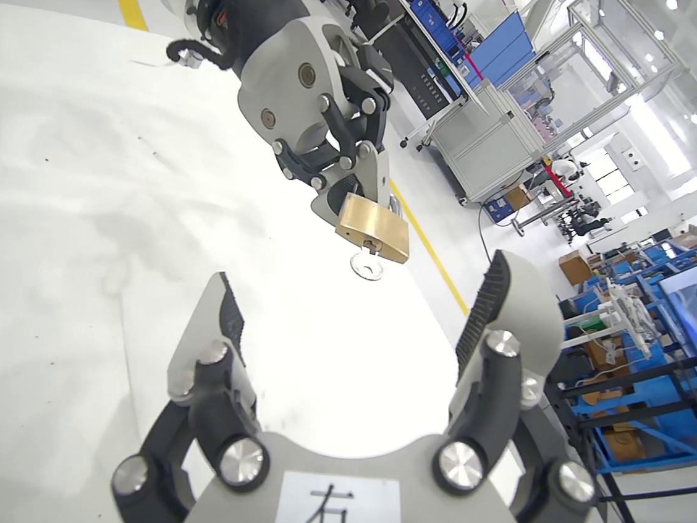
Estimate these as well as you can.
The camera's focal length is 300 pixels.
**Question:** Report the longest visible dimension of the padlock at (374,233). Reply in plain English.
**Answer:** I make the padlock at (374,233) about 46 mm.

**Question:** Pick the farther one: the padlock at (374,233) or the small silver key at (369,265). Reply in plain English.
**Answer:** The small silver key, by depth.

